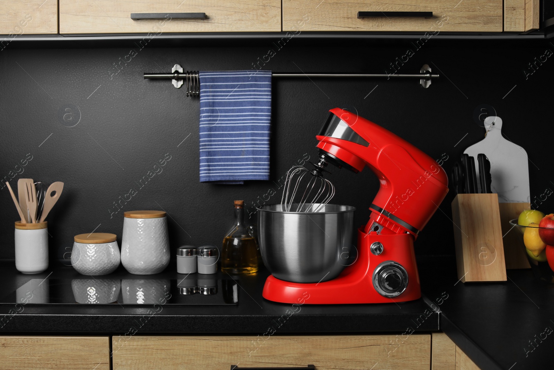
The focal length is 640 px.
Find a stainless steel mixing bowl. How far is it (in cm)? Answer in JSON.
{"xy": [305, 242], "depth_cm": 134.7}
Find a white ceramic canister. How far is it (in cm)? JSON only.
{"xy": [145, 242], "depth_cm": 162.0}
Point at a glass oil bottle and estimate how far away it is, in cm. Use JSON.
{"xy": [239, 246], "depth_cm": 164.8}
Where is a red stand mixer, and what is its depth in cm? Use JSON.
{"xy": [385, 218], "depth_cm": 139.0}
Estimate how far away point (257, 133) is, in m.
1.69
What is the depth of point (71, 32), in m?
1.50
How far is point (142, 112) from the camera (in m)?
1.75
